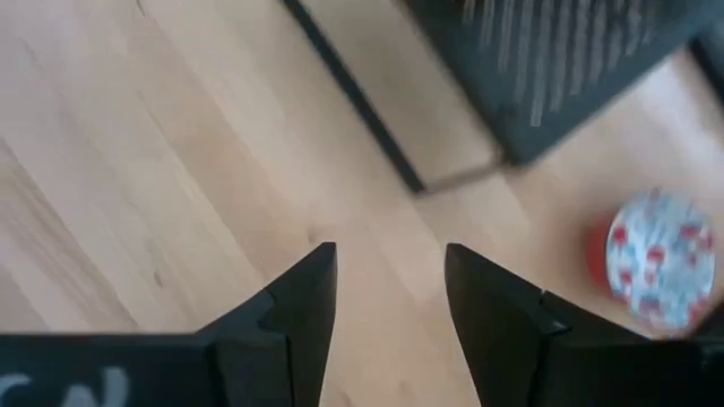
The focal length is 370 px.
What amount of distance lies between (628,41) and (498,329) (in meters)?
0.219

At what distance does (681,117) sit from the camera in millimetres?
406

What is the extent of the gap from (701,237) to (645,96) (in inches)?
6.39

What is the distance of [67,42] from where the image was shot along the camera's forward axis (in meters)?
0.285

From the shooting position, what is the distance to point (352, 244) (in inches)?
12.60

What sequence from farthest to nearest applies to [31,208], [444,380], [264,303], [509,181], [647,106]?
[647,106], [509,181], [444,380], [31,208], [264,303]

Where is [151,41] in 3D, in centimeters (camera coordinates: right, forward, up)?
(-17.2, 29.8, 13.4)

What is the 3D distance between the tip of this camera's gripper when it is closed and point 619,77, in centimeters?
18.9

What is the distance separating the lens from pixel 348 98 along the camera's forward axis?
330 millimetres

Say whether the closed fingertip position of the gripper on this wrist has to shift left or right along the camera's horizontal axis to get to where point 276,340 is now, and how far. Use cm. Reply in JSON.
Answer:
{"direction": "left", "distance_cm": 2.3}

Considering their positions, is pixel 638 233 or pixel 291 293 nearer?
pixel 291 293

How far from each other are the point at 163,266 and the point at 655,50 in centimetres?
36.4

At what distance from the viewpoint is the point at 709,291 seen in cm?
32.8

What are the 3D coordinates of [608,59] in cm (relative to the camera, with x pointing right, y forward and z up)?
(14.0, 20.4, 8.1)

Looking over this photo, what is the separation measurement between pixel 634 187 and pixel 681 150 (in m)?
0.079

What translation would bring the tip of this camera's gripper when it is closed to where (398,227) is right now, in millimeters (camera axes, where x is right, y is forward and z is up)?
(25, 221, -4)

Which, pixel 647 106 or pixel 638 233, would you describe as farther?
pixel 647 106

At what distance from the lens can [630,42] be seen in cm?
20.9

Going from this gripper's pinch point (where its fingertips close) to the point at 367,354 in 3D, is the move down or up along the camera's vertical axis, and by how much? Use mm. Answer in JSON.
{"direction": "down", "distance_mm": 113}

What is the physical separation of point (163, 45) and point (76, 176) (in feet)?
0.411

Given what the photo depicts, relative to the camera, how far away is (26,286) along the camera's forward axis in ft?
0.870

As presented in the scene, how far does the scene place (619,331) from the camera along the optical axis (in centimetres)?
6.0

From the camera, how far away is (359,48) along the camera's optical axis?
336 mm

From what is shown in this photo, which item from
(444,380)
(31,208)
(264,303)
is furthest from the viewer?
(444,380)

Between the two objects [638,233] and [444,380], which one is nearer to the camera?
[444,380]

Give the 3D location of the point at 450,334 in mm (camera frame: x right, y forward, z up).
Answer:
(83, 333, -120)

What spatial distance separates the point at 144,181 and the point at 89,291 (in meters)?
0.091
